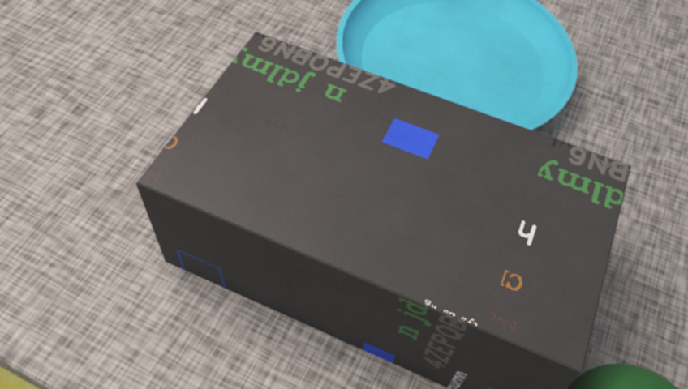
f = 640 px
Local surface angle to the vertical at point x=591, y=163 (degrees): 90
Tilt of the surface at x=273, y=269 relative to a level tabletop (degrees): 90
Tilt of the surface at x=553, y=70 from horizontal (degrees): 37
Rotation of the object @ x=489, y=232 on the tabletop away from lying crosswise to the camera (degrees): 24
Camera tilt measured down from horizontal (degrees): 56
